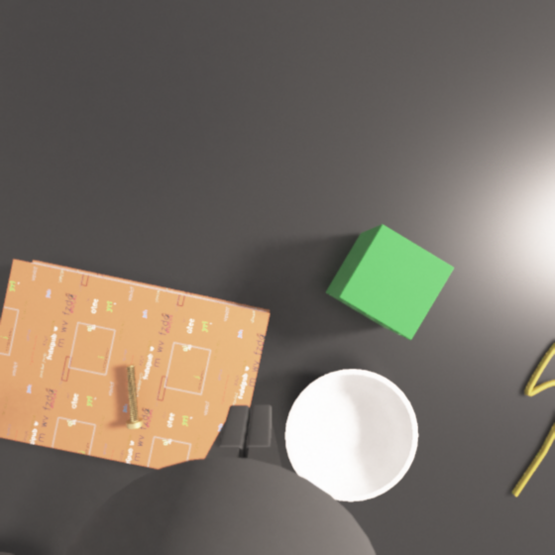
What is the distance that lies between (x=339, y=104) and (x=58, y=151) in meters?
0.222

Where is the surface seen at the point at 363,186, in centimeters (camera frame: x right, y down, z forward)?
(6.8, -7.2, 28.3)

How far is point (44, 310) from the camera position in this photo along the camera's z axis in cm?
25.8

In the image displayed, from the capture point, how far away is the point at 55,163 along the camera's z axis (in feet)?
0.914

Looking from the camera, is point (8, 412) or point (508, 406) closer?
point (8, 412)

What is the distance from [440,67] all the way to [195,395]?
12.40 inches

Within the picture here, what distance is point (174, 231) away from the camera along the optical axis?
281 millimetres

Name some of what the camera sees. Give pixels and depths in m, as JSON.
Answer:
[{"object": "cube", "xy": [389, 280], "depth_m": 0.230}, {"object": "bolt", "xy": [133, 399], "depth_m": 0.253}, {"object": "bowl", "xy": [352, 434], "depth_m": 0.282}, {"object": "book", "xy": [91, 351], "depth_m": 0.260}]

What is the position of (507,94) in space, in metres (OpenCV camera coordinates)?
(0.182, -0.145, 0.284)

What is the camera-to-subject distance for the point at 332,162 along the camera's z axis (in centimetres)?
28.2

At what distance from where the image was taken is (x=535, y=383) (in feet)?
0.946

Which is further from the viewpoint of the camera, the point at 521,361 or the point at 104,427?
the point at 521,361

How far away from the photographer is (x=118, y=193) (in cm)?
28.0

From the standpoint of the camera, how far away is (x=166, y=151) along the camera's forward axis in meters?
0.280

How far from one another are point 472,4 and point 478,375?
0.293 m

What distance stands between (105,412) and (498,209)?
0.338 meters

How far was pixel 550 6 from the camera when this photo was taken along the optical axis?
0.283m
